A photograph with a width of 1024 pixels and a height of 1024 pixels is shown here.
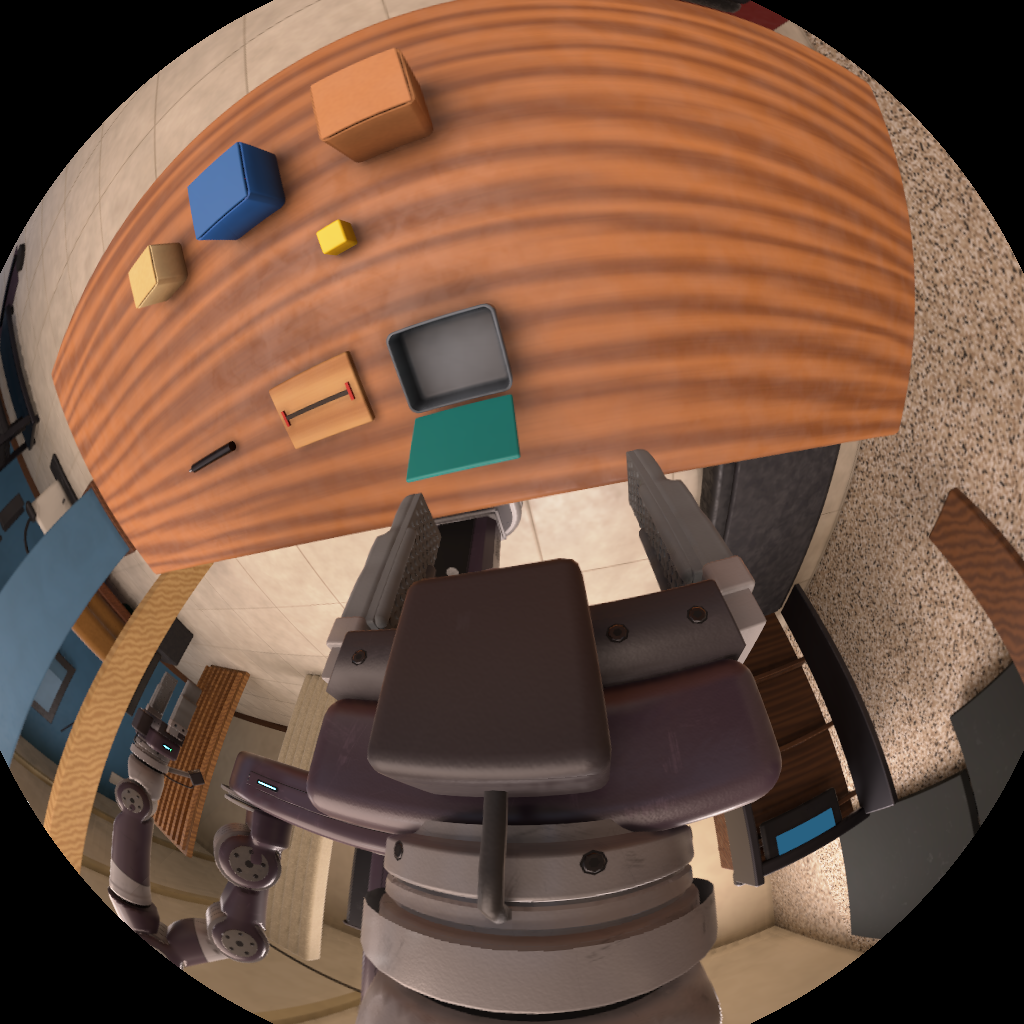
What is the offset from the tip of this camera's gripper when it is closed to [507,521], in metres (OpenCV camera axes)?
(-0.021, 0.038, 0.929)

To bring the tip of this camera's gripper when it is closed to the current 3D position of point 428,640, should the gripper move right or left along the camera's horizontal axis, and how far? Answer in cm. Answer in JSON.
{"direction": "left", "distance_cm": 2.0}

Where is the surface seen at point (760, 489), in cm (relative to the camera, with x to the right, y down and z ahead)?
(93.1, -8.4, 103.8)

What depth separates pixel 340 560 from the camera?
1.556 m

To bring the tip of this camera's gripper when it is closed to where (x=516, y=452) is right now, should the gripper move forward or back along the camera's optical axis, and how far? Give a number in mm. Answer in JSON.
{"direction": "forward", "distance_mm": 119}

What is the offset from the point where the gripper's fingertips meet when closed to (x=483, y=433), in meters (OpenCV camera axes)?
(-0.032, -0.063, 0.140)

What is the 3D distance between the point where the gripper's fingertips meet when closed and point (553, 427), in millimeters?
248

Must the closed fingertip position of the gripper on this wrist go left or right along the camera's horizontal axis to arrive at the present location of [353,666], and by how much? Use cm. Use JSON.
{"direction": "left", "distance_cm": 4.6}

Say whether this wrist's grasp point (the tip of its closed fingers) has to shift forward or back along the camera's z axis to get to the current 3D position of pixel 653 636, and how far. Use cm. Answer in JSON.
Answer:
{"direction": "back", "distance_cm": 9.7}

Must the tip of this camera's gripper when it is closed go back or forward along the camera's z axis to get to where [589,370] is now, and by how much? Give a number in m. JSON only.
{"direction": "forward", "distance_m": 0.186}

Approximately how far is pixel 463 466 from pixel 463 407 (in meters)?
0.077

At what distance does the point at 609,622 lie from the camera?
0.220ft

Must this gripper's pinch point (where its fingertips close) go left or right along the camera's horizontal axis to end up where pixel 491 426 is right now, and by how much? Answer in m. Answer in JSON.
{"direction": "left", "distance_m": 0.026}

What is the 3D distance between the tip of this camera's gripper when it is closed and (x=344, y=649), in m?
0.105

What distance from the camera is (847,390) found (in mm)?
316

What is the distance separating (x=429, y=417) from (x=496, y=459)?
10.1 centimetres

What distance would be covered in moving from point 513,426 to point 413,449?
0.318 feet

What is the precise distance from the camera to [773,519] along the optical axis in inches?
44.09

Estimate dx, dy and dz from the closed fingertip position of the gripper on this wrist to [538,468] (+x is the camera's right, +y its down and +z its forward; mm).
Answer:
(26, -46, 259)

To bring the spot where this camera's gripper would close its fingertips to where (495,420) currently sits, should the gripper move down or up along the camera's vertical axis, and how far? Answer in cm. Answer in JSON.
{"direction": "up", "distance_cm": 7.6}
